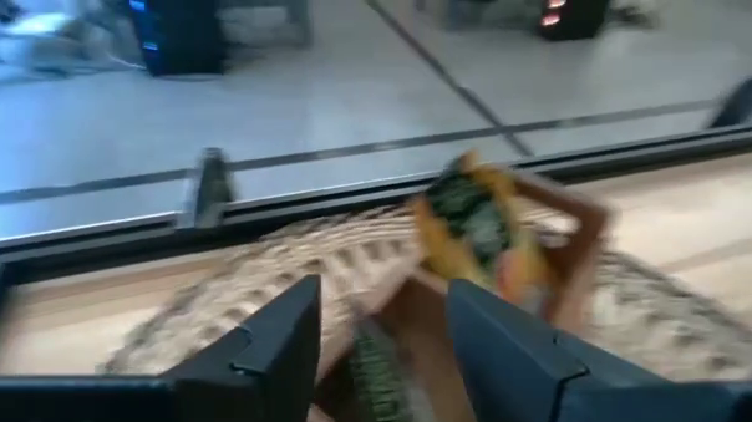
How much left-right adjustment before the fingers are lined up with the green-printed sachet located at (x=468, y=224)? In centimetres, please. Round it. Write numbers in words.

four centimetres to the right

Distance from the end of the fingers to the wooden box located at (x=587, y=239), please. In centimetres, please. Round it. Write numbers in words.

fifteen centimetres

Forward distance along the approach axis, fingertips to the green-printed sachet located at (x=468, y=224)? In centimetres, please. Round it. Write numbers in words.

eight centimetres

